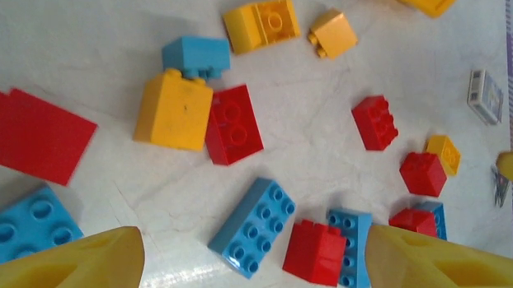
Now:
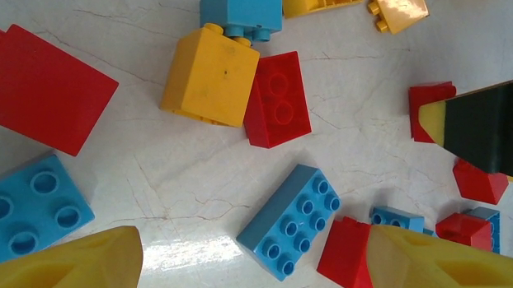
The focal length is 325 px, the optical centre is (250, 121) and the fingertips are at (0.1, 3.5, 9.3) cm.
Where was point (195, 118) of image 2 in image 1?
[164, 147]
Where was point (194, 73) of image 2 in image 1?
[159, 112]
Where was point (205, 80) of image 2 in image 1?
[169, 116]
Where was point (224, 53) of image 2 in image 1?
[183, 93]
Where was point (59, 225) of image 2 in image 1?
[55, 244]
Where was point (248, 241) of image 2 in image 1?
[218, 247]
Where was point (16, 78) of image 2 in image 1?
[17, 129]
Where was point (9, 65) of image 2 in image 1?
[11, 119]
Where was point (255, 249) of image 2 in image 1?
[223, 253]
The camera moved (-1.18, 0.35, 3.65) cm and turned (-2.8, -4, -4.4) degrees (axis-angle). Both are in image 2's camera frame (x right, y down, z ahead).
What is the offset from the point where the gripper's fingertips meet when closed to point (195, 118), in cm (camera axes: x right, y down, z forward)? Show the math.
Same point in image 1: (164, 147)
Lens distortion: small
Corrected for the turn = (164, 147) rotated by (2.8, 4, 4.4) degrees = (187, 125)
Disparity in x = 187 - 195 = -8 px, too small to triangulate
Depth by eye: about 16.2 cm
Right of the camera = (x - centre x) * depth / focal length = (195 - 250) * 16.2 / 325 = -2.7 cm
Down from the camera = (y - centre y) * depth / focal length = (118 - 121) * 16.2 / 325 = -0.1 cm
Offset = (right, down, depth) - fingertips = (-2.7, -0.1, 16.2) - (0.1, 3.5, 9.3) = (-2.8, -3.6, 6.9) cm
Between the fingers? no
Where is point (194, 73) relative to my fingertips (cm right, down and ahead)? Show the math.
Same point in image 1: (159, 112)
Lens distortion: small
Corrected for the turn = (159, 112) rotated by (2.8, 4, 4.4) degrees = (184, 90)
Disparity in y = 90 - 73 = 17 px
Pixels from centre = 90 - 121 = -31 px
Depth = (focal length * move down - pixels from centre * move ahead) / disparity = (325 * 0.35 - (-31) * 3.65) / 17 = (113.75 - (-113.15)) / 17 = 226.9 / 17 = 13.3 cm
Right of the camera = (x - centre x) * depth / focal length = (194 - 250) * 13.3 / 325 = -2.3 cm
Down from the camera = (y - centre y) * depth / focal length = (73 - 121) * 13.3 / 325 = -2.0 cm
Offset = (right, down, depth) - fingertips = (-2.3, -2.0, 13.3) - (0.1, 3.5, 9.3) = (-2.4, -5.5, 4.0) cm
Between the fingers? no
